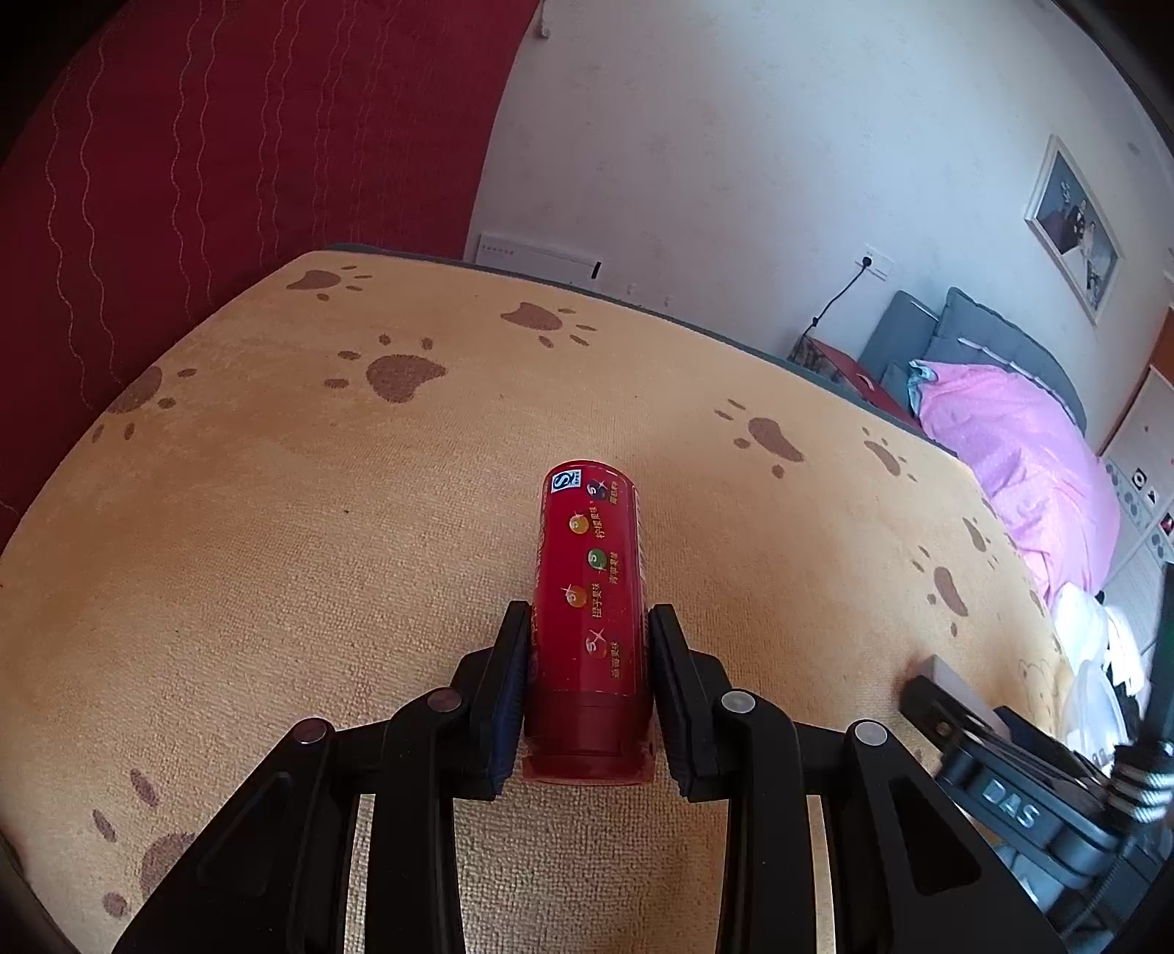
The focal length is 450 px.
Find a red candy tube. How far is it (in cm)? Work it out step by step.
Pixel: (589, 624)
Edges: (532, 620), (645, 625)
Apparent span = √((645 − 532)² + (625 − 620)²) = 113 px
Physical span ≈ 2.8 cm
Distance = focal length × physical span ÷ apparent span = 450 × 2.8 ÷ 113 = 11.2 cm
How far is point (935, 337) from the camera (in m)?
1.274
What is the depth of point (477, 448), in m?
0.187
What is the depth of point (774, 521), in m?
0.215
